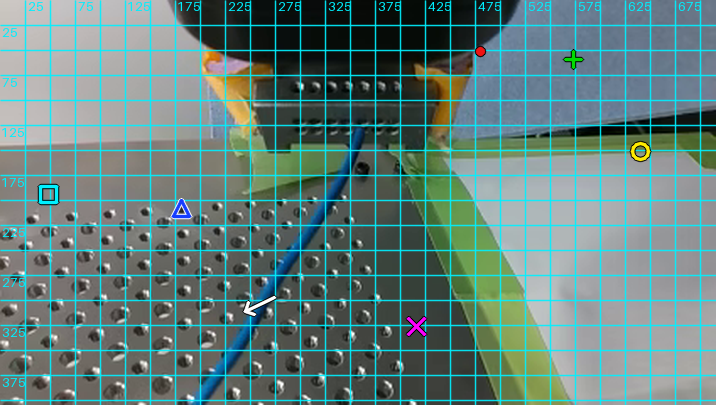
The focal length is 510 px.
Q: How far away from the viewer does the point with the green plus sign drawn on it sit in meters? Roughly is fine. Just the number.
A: 0.48
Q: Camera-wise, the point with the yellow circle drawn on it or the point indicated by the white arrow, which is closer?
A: point indicated by the white arrow
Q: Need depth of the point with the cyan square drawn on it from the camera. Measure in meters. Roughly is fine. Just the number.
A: 0.31
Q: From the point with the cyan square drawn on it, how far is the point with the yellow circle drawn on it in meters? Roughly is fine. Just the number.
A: 0.46
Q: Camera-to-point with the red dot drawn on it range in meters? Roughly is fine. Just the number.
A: 0.49
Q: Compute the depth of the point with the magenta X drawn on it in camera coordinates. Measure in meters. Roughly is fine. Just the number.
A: 0.28
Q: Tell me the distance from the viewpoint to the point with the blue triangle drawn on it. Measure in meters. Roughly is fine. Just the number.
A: 0.32
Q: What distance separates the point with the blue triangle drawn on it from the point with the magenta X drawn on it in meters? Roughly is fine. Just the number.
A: 0.16
